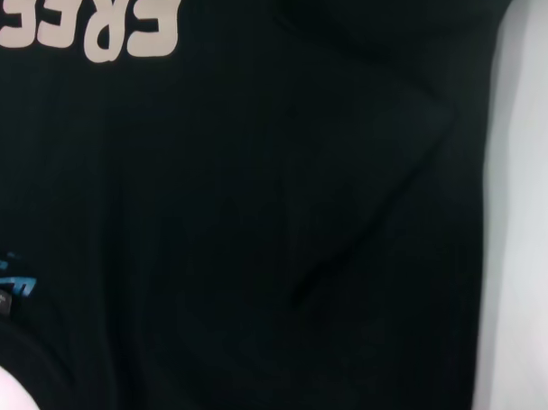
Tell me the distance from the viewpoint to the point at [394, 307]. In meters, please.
Approx. 0.219 m.
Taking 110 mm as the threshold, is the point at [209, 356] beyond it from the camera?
Yes.
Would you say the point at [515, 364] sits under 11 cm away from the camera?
No.
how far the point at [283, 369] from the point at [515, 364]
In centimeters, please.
Approx. 9.2 cm.
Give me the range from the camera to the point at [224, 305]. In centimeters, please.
Approx. 25.4 cm.
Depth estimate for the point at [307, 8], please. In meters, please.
Approx. 0.254 m.
